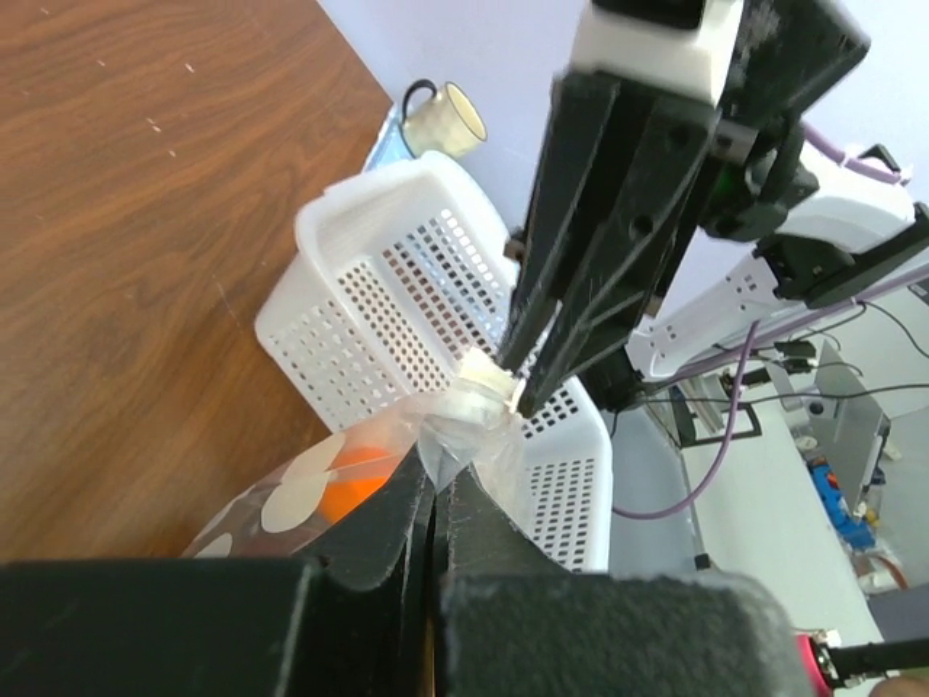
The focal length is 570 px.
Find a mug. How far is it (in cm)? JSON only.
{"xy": [446, 124], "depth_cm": 72.9}
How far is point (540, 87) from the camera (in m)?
0.818
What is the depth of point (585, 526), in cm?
49.1
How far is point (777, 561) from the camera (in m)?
2.342
